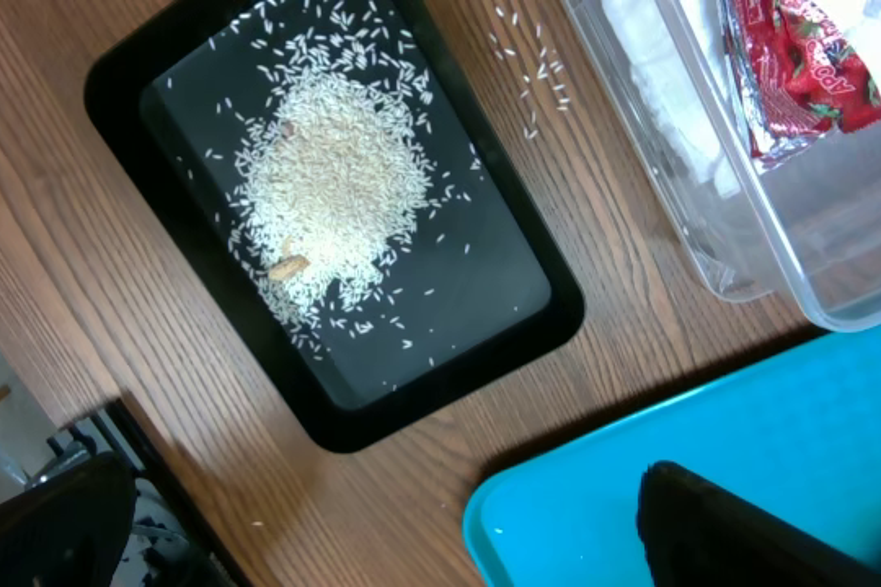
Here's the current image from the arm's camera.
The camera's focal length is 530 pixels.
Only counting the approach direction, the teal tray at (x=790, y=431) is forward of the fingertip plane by 205 millimetres.
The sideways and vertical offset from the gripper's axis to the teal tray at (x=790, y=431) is 270 millimetres right and 164 millimetres down.
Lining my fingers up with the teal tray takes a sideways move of 270 millimetres right.
